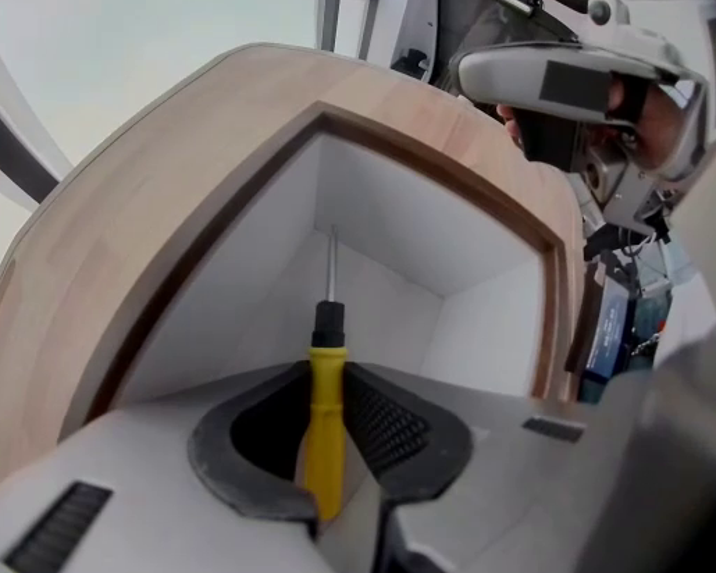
(1) What is the Euclidean distance between pixel (281, 93) and the screwdriver at pixel (324, 420)? Reply in plain English.
Solution: It comes to 13.8 in.
(2) What is the Euclidean distance between pixel (174, 199) and pixel (441, 93)? Reply in plain English.
Solution: It comes to 18.2 in.
(3) What is the Euclidean distance between pixel (344, 370) and pixel (173, 198)? Reply in plain English.
Solution: It comes to 7.8 in.
(4) What is the Euclidean distance between pixel (446, 283) and pixel (417, 98)? Reply in plain English.
Solution: It comes to 12.9 in.
(5) How much more distant than pixel (173, 198) is pixel (417, 98)? Reply in plain English.
Solution: Just about 5.2 in.
